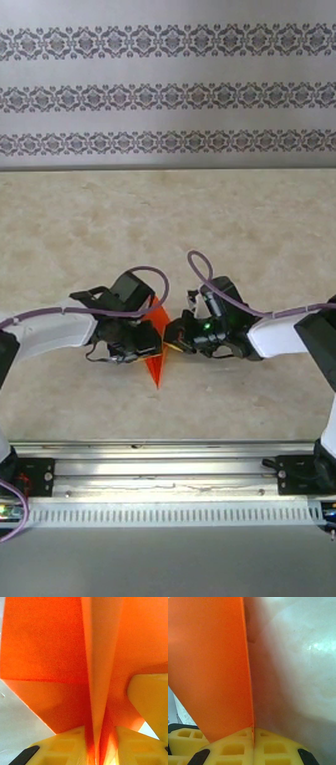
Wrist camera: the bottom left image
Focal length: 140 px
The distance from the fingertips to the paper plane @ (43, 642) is 6.6 cm.
